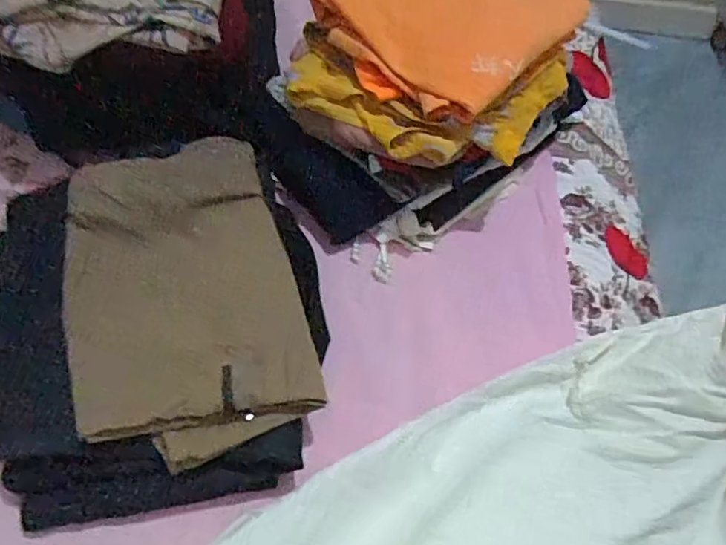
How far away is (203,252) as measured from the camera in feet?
1.856

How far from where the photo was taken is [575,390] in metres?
0.570

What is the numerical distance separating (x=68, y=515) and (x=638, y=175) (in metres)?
1.186

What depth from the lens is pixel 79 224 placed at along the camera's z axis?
551 mm

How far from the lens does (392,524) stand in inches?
19.24

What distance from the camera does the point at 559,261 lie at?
698 millimetres

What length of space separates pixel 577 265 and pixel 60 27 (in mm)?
582

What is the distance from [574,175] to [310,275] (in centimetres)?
38.8

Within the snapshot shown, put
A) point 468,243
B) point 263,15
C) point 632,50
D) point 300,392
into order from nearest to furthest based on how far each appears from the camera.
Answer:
1. point 300,392
2. point 468,243
3. point 263,15
4. point 632,50

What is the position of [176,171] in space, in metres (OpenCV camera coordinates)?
(-0.180, -0.098, 0.568)

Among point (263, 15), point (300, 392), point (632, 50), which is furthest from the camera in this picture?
point (632, 50)

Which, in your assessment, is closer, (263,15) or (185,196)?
(185,196)

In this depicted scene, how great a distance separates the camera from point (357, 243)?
0.652 metres

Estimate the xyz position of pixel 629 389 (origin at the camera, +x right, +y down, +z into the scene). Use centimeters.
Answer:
(25.1, 11.0, 55.6)

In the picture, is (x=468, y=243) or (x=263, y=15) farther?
(x=263, y=15)

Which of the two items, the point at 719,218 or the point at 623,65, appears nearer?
the point at 623,65

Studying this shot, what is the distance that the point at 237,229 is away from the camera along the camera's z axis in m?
0.575

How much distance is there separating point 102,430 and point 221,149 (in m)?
0.281

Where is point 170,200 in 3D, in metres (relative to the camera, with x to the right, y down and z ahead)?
(-0.185, -0.069, 0.567)

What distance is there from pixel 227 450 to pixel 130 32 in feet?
1.275

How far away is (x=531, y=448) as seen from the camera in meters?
0.543

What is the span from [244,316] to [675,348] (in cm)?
41.5

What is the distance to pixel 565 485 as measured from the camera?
52.7 cm
